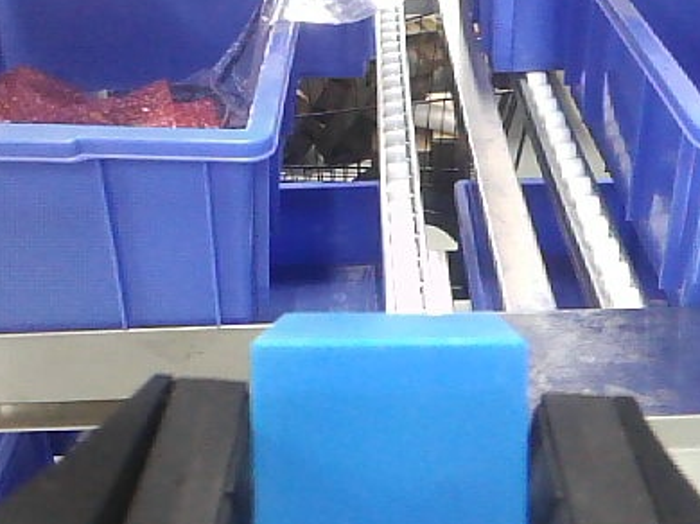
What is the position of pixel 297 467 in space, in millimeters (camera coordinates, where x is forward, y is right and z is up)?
(108, -6, -25)

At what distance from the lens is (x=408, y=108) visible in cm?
95.8

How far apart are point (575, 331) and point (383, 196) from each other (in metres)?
0.271

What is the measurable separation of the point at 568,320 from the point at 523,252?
0.094m

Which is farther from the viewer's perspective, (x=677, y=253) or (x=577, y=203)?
(x=577, y=203)

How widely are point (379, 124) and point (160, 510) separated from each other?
85.7 cm

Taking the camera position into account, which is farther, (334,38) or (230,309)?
(334,38)

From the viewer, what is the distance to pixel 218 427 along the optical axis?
106mm

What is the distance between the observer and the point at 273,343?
10.5 cm

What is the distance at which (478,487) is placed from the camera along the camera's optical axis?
110 millimetres

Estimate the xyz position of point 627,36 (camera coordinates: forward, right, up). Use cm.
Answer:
(69.1, 21.7, 17.7)

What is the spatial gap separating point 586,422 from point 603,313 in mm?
524

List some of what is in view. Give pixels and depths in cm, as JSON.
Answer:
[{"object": "blue block", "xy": [388, 463], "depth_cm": 10.8}]

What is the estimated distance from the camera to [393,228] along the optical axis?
30.08 inches

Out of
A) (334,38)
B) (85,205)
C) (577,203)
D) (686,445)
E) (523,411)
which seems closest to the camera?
(523,411)

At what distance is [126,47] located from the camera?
3.093 ft

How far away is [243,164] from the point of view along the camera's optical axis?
0.559 meters

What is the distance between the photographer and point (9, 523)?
0.279 feet
